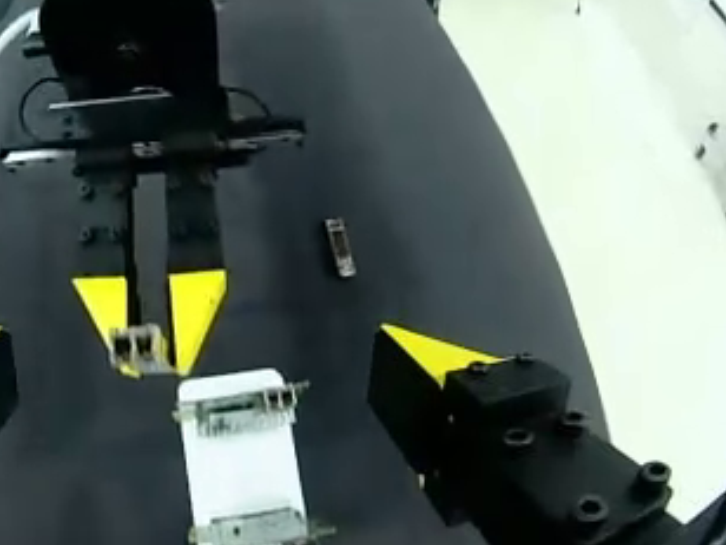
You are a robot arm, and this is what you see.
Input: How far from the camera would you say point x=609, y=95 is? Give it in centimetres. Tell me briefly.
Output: The distance from the camera to point x=609, y=95 is 189.9cm.
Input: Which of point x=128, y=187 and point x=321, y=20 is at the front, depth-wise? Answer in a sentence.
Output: Measured from the camera, the closer of point x=128, y=187 and point x=321, y=20 is point x=128, y=187.
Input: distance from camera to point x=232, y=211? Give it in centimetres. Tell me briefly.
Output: The camera depth at point x=232, y=211 is 42.3cm.
